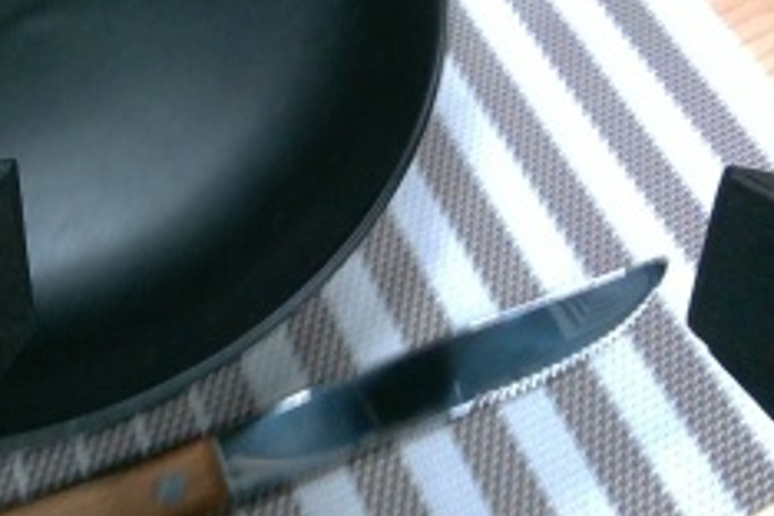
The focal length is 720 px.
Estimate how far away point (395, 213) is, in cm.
16.8
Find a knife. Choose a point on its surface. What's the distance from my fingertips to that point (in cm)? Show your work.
Where the fingertips would meet: pixel (355, 216), depth ≈ 11.4 cm
Knife: pixel (335, 425), depth ≈ 14.5 cm
Forward = object depth - fingertip depth = 14.5 - 11.4 = 3.1 cm
Right of the fingertips ≈ -0.1 cm
Down from the fingertips ≈ 4.4 cm
Straight-line distance = sqrt(forward^2 + right^2 + down^2) = sqrt(3.1^2 + (-0.1)^2 + 4.4^2) = 5.4 cm
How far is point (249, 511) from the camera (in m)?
0.142
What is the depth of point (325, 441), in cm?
14.4
